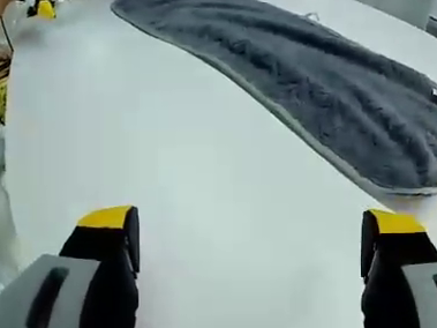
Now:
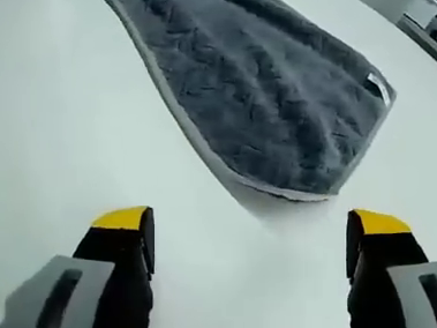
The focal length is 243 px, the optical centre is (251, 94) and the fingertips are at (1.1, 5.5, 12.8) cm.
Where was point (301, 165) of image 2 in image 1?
[417, 171]
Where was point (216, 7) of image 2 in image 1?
[303, 53]
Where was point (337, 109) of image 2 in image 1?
[422, 124]
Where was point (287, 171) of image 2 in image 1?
[410, 177]
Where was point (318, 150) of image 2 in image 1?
[424, 159]
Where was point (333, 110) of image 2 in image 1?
[421, 126]
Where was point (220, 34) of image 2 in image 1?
[323, 78]
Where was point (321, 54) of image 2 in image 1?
[395, 81]
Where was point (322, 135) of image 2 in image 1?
[423, 148]
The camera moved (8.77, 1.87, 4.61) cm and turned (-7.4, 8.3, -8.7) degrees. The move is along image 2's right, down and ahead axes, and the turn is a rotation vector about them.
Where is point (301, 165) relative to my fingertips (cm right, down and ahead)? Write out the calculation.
Match in image 1: (417, 171)
Lens distortion: too large to triangulate
Depth ≈ 18.3 cm
Right of the camera ≈ 4.0 cm
Down from the camera ≈ 5.6 cm
Offset = (right, down, depth) - fingertips = (4.0, 5.6, 18.3) - (1.1, 5.5, 12.8) = (2.9, 0.1, 5.5) cm
Between the fingers? no
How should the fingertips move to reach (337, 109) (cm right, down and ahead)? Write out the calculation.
Match in image 1: (422, 124)
Lens distortion: too large to triangulate
Depth ≈ 24.6 cm
Right of the camera ≈ 9.1 cm
Down from the camera ≈ 1.6 cm
Offset = (right, down, depth) - fingertips = (9.1, 1.6, 24.6) - (1.1, 5.5, 12.8) = (8.0, -3.9, 11.8) cm
Between the fingers? no
